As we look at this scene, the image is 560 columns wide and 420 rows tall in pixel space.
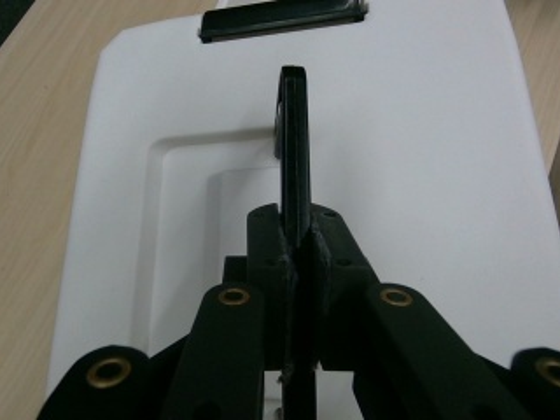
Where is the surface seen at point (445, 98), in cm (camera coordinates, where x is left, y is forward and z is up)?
(-6.1, 14.4, 4.1)

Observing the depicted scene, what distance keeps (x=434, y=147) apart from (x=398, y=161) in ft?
0.044

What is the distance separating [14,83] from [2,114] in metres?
0.042

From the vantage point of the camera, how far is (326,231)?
0.089 meters

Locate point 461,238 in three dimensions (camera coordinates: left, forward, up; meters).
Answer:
(-0.057, 0.123, -0.009)

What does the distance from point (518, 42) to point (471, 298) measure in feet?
1.316

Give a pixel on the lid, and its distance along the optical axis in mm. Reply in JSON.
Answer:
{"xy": [427, 175], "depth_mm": 136}

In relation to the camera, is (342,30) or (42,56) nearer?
(342,30)

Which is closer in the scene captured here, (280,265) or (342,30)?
(280,265)

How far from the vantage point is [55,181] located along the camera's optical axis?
1.256ft

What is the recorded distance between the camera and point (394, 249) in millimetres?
127

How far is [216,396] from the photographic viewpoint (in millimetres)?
50

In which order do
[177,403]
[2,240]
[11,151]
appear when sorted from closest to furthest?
[177,403], [2,240], [11,151]

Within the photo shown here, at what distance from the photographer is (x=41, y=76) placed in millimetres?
423

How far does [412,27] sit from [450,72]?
0.99 inches

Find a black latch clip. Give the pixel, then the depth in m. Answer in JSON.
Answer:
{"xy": [282, 20], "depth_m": 0.147}

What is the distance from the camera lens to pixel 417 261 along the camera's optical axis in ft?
0.408

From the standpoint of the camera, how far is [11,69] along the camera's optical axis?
0.429 metres

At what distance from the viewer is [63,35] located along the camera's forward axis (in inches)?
17.28
